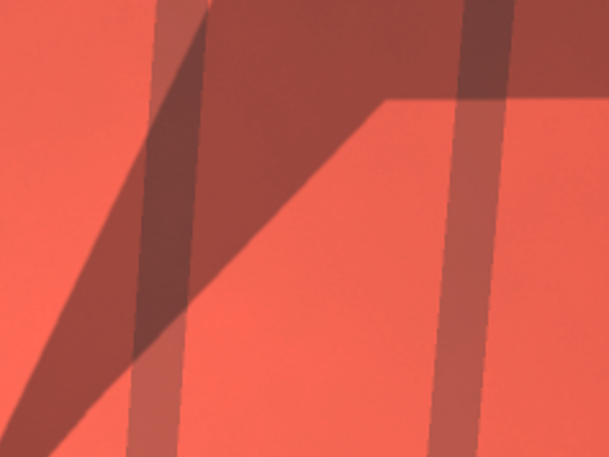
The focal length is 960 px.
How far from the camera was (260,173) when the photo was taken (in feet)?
0.527

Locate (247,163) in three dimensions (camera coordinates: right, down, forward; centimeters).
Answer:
(-0.9, -1.1, 16.1)

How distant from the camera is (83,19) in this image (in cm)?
15.8

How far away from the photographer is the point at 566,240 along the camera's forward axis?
0.165 m

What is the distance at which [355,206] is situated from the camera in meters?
0.162

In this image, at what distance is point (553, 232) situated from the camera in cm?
16.5

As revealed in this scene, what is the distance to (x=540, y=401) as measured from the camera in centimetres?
16.6

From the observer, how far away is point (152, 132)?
15.9cm

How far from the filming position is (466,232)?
0.164m

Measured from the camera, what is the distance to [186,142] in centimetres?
16.0
